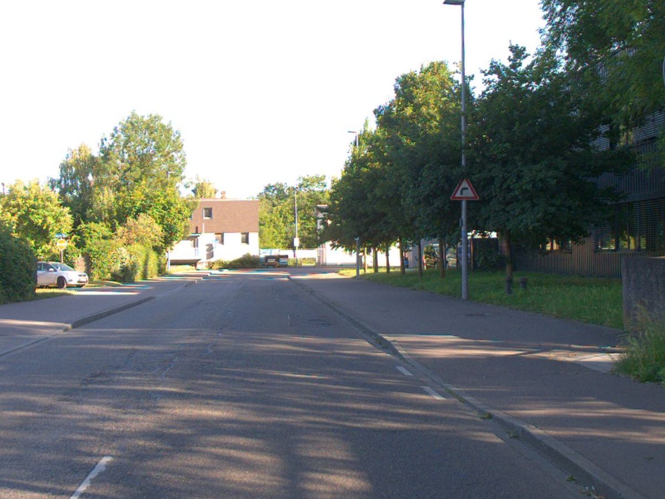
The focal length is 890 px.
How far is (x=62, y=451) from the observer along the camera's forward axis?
663cm

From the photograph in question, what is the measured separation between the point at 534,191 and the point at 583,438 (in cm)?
1989

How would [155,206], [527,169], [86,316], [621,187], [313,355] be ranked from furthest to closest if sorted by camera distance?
[155,206] → [621,187] → [527,169] → [86,316] → [313,355]

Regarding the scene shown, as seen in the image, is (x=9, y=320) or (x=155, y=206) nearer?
(x=9, y=320)

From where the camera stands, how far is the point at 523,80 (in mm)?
26646

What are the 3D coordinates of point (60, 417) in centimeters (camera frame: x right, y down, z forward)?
(-249, 147, 803)

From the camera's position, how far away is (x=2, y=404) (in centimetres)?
875

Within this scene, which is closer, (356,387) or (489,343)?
(356,387)

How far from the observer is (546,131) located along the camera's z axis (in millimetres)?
25795

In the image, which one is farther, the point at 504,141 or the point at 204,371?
the point at 504,141

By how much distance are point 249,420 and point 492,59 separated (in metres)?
22.1

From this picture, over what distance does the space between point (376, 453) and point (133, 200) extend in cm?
6484

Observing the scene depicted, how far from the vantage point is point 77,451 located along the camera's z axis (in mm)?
6632

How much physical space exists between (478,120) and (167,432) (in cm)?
2106

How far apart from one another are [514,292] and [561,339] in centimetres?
930

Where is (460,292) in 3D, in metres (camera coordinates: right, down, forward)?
(4.00, 1.28, 28.02)

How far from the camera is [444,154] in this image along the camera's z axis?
2771 cm

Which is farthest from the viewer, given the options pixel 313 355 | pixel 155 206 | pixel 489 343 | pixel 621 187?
pixel 155 206

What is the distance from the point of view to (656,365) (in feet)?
32.7

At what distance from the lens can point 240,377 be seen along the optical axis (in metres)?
10.4

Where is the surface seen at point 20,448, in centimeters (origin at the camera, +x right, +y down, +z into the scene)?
(-241, 146, 676)

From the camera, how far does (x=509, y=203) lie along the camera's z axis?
85.2ft

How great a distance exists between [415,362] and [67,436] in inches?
243
